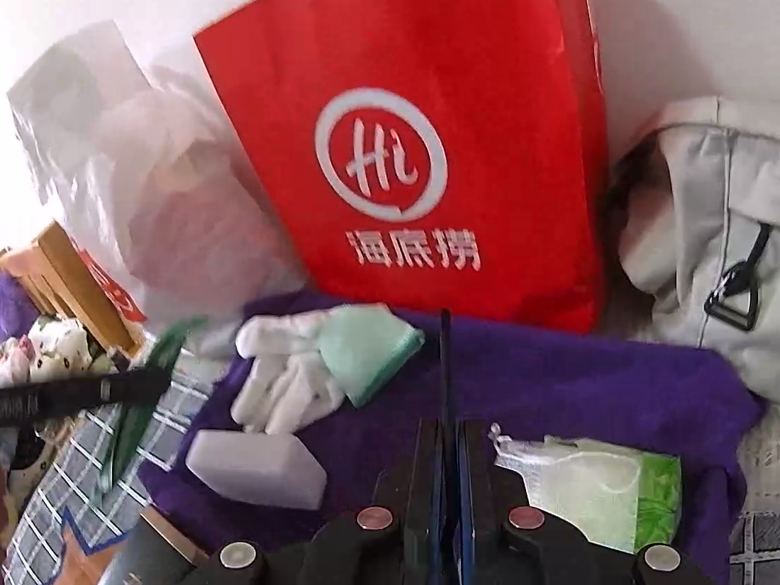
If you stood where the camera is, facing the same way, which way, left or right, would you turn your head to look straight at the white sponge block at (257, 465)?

left

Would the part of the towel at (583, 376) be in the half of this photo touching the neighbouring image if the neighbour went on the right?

yes

